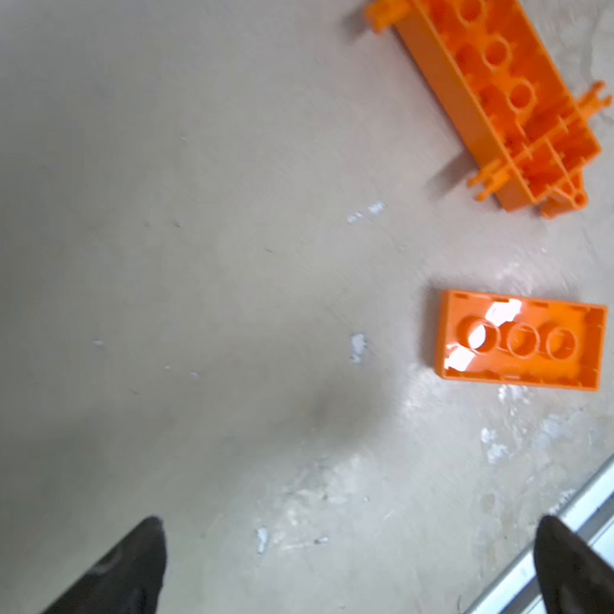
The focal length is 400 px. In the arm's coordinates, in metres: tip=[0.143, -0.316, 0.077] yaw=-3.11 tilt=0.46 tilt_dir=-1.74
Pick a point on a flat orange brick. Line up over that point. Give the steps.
Flat orange brick: pixel (519, 347)
Going straight down, the gripper lands at: (329, 438)
Error right in the picture ≈ 0.076 m
Error up in the picture ≈ 0.033 m
Picture right, in the arm's axes = (cos(yaw), sin(yaw)) = (cos(-3.11), sin(-3.11)) = (-1.000, -0.032)
Picture up, in the arm's axes = (-sin(yaw), cos(yaw)) = (0.032, -1.000)
Move = error right · picture right + error up · picture up = 0.076 · (-1.000, -0.032) + 0.033 · (0.032, -1.000) = (-0.075, -0.035) m
New position = tip + move = (0.143, -0.316) + (-0.075, -0.035) = (0.068, -0.351) m
Distance to move = √((-0.075)² + (-0.035)²) = 0.083 m
Lined up before moving (within 0.02 m)? 0.083 ≥ 0.02, so no
